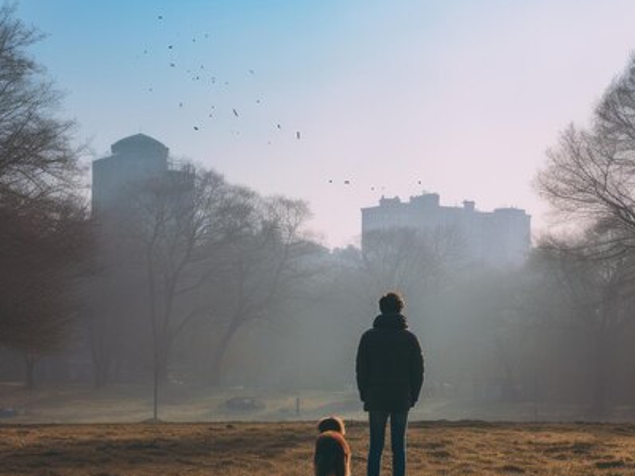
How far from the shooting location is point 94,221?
43276mm

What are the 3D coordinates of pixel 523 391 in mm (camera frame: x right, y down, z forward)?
(16016, 11943, 78454)

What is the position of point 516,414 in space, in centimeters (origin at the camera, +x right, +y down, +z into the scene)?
(1333, 1185, 6735)

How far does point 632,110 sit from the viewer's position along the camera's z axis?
3401 cm

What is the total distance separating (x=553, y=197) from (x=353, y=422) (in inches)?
571

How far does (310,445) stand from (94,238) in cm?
2446

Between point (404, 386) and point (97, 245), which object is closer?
point (404, 386)

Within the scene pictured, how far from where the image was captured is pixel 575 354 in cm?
7564

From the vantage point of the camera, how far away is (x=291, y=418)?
65649mm

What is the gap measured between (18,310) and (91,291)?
37.6 metres

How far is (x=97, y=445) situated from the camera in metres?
18.3

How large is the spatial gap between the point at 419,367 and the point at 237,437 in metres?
9.49

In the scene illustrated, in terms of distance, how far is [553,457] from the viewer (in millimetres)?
16529

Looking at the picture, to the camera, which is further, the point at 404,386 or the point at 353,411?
the point at 353,411

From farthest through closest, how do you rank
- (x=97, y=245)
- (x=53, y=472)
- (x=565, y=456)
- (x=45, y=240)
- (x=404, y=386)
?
(x=97, y=245) > (x=45, y=240) > (x=565, y=456) > (x=53, y=472) > (x=404, y=386)

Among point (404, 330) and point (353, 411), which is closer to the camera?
point (404, 330)

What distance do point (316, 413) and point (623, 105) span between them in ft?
131

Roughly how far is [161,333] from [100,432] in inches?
2253

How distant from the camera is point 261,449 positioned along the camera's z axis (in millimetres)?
17629

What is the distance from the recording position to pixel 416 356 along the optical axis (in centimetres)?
1169

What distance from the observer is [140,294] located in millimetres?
79582

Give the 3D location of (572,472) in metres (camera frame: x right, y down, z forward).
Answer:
(3.61, 3.32, 14.19)

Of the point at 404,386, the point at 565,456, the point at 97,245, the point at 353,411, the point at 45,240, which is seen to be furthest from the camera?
the point at 353,411
